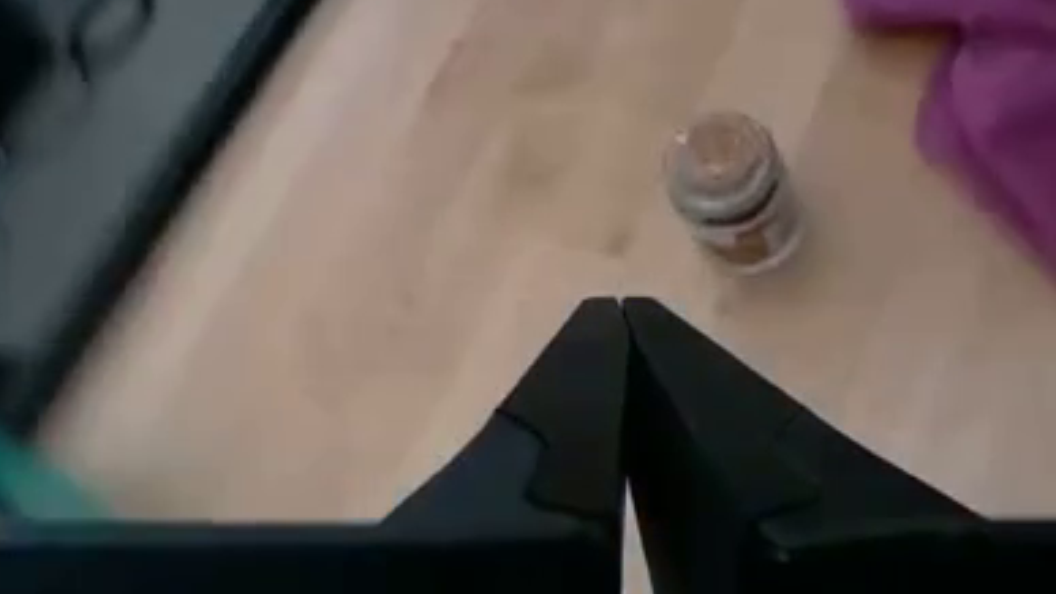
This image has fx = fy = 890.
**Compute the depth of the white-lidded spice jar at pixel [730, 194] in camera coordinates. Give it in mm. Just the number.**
288

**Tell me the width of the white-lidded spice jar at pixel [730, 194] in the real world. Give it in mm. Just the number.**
37

